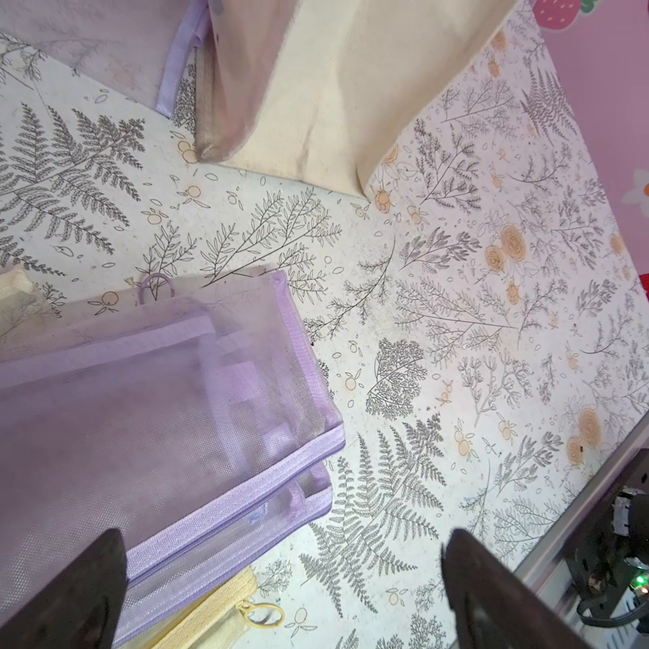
State the up/down offset of the canvas bag near 316,75 from the gripper's pointing line in the gripper frame. No need to be exact. Answer in a sentence.
Answer:
In the gripper frame, the vertical correction needed to align with the canvas bag near 316,75 is 0.12 metres up.
How much approach distance remains between the fingertips and the canvas bag near 316,75? No need to be exact. Answer in a sentence.
Answer:
Measured along the approach axis, the fingertips are short of the canvas bag near 316,75 by 0.20 metres.
